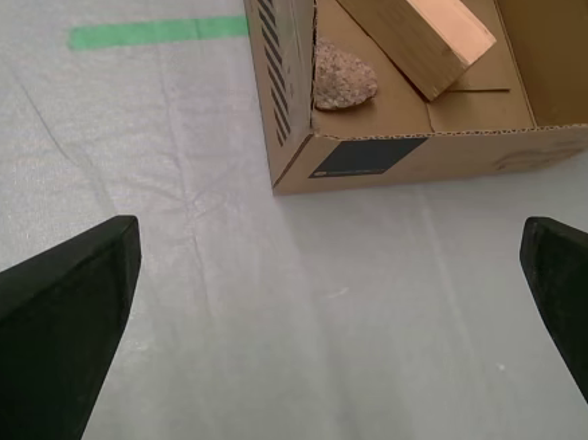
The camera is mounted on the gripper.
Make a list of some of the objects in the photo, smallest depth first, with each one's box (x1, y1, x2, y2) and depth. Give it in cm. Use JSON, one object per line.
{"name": "brown stone", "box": [314, 38, 377, 111], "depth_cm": 38.1}
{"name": "green tape strip", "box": [68, 16, 248, 51], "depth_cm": 40.0}

